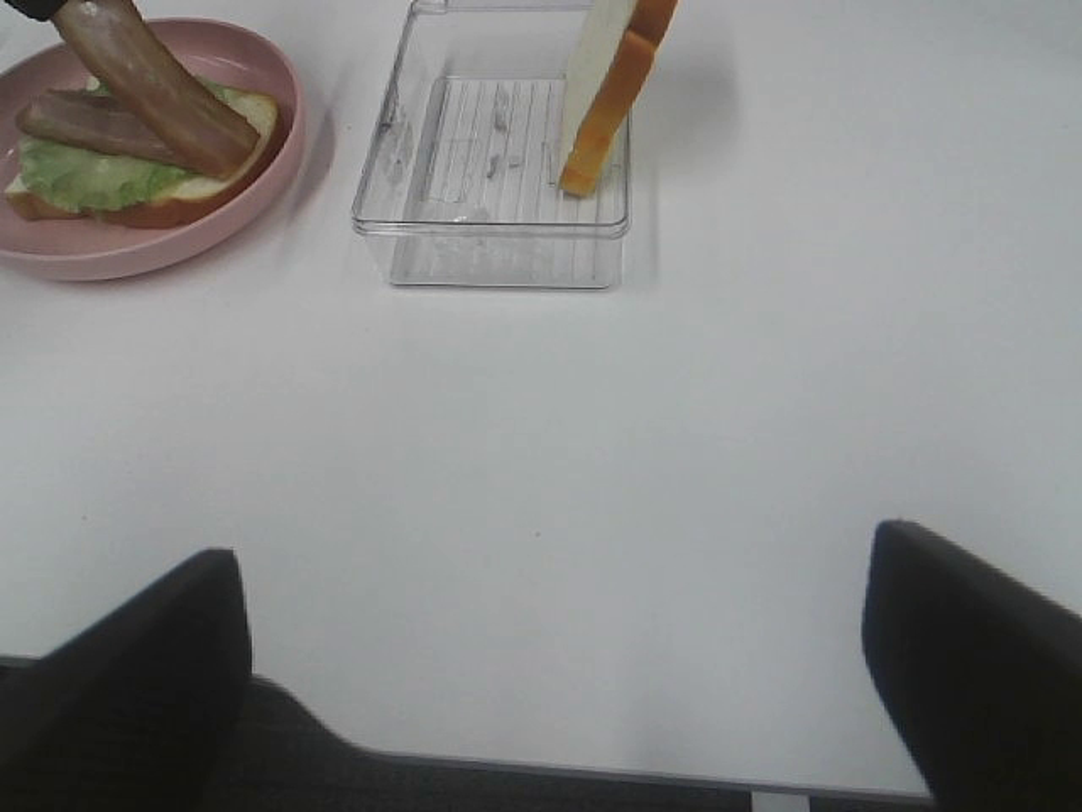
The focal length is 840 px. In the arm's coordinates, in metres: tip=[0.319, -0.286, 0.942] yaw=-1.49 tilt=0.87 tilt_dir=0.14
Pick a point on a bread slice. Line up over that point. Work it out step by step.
Bread slice: at (611, 63)
Going straight down, the gripper lands at: (561, 745)
Offset right in the picture ~ 0.028 m
Offset up in the picture ~ 0.283 m
Picture right, in the arm's axes = (cos(yaw), sin(yaw)) = (cos(-1.49), sin(-1.49)) = (0.081, -0.997)
Picture up, in the arm's axes = (-sin(yaw), cos(yaw)) = (0.997, 0.081)
Move = offset right * picture right + offset up * picture up = 0.028 * (0.081, -0.997) + 0.283 * (0.997, 0.081) = (0.284, -0.005) m
New position = tip + move = (0.319, -0.286) + (0.284, -0.005) = (0.603, -0.291) m
Length of the move = sqrt(0.284**2 + (-0.005)**2) = 0.284 m
Lined up before moving (within 0.02 m)? 0.284 >= 0.02, so no
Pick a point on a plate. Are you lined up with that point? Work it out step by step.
Plate: at (51, 249)
Going straight down, the gripper lands at: (561, 745)
Offset right in the picture ~ -0.265 m
Offset up in the picture ~ 0.245 m
Picture right, in the arm's axes = (cos(yaw), sin(yaw)) = (cos(-1.49), sin(-1.49)) = (0.081, -0.997)
Picture up, in the arm's axes = (-sin(yaw), cos(yaw)) = (0.997, 0.081)
Move = offset right * picture right + offset up * picture up = -0.265 * (0.081, -0.997) + 0.245 * (0.997, 0.081) = (0.223, 0.284) m
New position = tip + move = (0.319, -0.286) + (0.223, 0.284) = (0.542, -0.002) m
Length of the move = sqrt(0.223**2 + 0.284**2) = 0.361 m
Lined up (within 0.02 m)? 0.361 >= 0.02, so no
